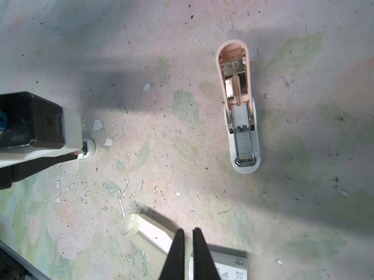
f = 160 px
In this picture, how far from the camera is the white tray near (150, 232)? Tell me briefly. Looks like 18.3 centimetres.
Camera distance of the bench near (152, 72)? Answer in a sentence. I'd estimate 21.2 centimetres.
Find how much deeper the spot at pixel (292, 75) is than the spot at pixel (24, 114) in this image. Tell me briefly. Close to 6.1 centimetres.
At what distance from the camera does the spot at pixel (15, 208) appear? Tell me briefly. Looks like 30.7 centimetres.
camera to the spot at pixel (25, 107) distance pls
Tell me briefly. Estimated at 9.1 centimetres.
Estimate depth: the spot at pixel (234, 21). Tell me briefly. Somewhere near 17.8 centimetres.
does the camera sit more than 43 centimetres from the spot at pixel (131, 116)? No.
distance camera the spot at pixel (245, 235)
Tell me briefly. 15.2 centimetres or so.
